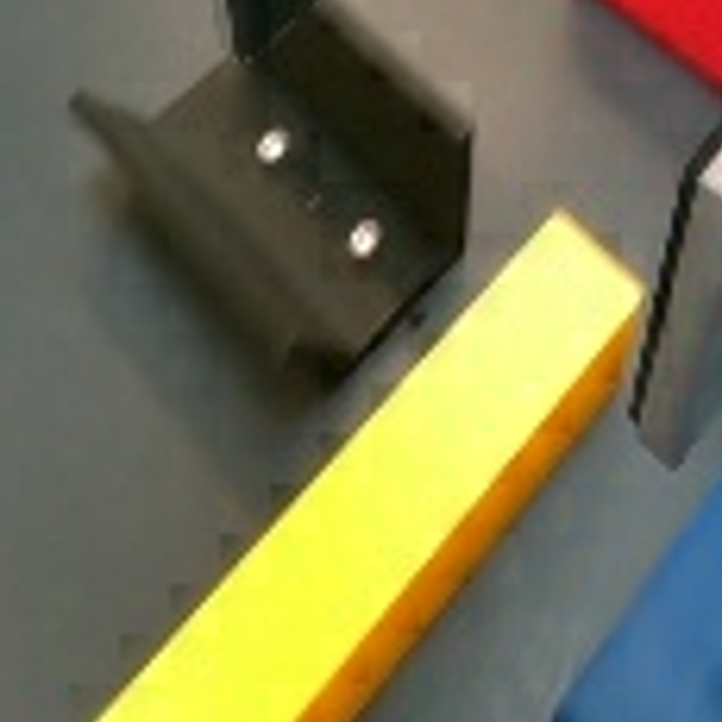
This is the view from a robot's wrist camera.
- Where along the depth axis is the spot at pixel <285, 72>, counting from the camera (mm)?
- 395 millimetres
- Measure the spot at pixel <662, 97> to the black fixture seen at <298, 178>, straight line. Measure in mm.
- 153 millimetres
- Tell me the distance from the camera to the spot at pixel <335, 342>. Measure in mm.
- 337 millimetres
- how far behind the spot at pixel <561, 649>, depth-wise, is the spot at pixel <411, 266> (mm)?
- 61 millimetres
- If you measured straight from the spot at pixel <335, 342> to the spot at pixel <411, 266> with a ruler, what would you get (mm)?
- 41 millimetres
